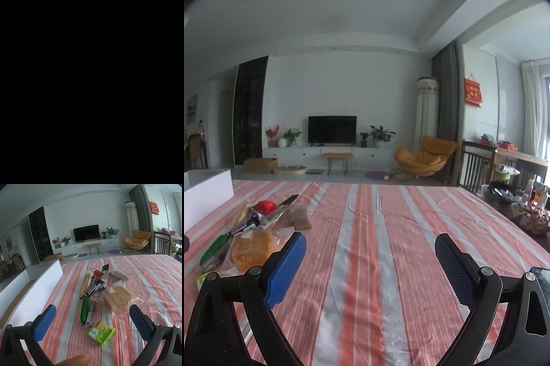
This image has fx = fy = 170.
**For this image, determine the depth of pixel (478, 234). (in feet) Just the number.**
1.2

**Is pixel (294, 144) in front of pixel (313, 180), as seen from the camera?**
No.

**Let me check the distance from pixel (313, 180) to pixel (478, 234). (in feet) Just the number.**
7.5

**Looking at this photo, what's the depth of pixel (365, 64)? (in feet) Just the number.**
8.5

